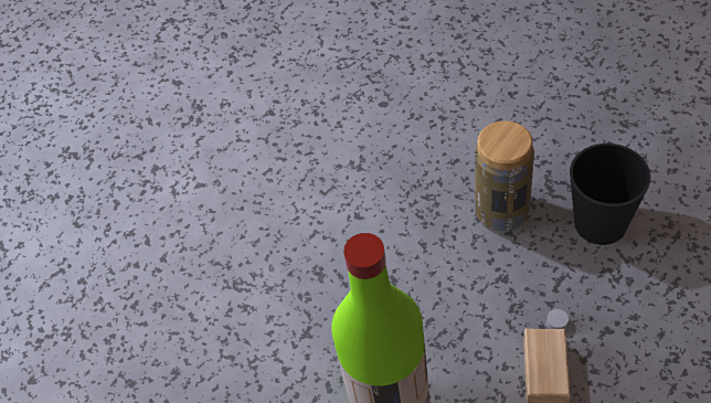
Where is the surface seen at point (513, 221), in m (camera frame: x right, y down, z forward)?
(0.173, 0.022, 1.028)

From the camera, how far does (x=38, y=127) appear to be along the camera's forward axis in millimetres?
1211

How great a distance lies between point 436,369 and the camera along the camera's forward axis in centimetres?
95.8

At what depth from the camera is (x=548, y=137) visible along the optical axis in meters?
1.119

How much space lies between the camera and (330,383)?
961mm

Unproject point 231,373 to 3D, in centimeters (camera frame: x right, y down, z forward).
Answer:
(-12.8, 17.8, 98.0)

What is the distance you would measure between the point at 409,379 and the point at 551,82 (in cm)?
51.5

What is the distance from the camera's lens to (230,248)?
107.1 cm

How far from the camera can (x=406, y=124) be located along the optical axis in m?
1.153

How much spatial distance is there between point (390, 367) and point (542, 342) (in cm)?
22.6

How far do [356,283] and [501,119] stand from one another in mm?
496

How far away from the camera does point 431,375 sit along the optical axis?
0.955m

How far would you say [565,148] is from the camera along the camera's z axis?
3.629ft

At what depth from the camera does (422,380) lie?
2.723 feet

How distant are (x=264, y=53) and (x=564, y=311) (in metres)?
0.536

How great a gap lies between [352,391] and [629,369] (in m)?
0.297

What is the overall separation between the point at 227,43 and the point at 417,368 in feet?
2.052

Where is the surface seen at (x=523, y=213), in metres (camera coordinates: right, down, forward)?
(0.184, 0.013, 1.028)
